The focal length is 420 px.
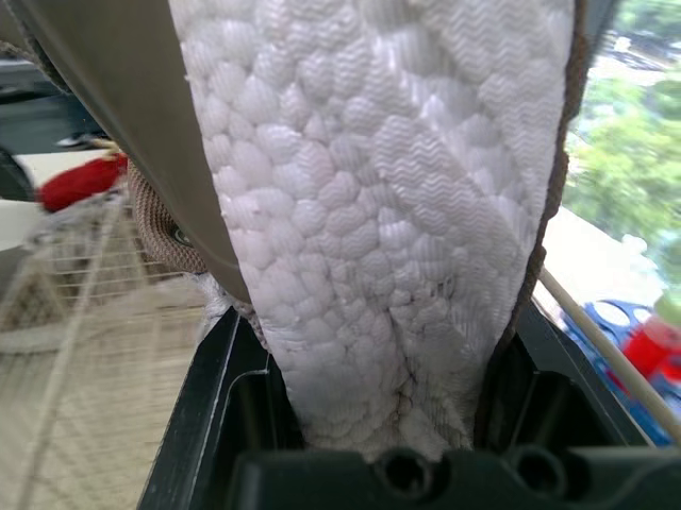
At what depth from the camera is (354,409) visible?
6.5 centimetres

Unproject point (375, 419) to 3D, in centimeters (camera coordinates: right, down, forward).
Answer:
(0.6, 2.7, 6.8)

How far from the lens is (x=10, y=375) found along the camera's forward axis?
0.31 metres

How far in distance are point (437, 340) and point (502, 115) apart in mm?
36

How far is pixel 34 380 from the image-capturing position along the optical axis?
0.31 m

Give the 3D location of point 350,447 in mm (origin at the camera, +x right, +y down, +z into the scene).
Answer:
(2, 33, 69)

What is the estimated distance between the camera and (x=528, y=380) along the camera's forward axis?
0.06m

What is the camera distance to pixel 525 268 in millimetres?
60

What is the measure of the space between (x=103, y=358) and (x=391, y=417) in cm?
32.5

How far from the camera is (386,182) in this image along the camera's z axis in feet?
0.20

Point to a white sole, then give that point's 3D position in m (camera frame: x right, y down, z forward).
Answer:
[382, 211], at (0.006, -0.006, 0.059)

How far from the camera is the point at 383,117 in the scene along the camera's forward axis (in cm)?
6.1

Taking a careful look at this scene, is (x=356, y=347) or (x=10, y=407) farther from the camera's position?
(x=10, y=407)

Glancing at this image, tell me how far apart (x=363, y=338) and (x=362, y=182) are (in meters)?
0.02

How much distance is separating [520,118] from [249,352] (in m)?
0.06

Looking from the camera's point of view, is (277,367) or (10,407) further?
(10,407)

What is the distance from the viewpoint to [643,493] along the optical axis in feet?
0.17
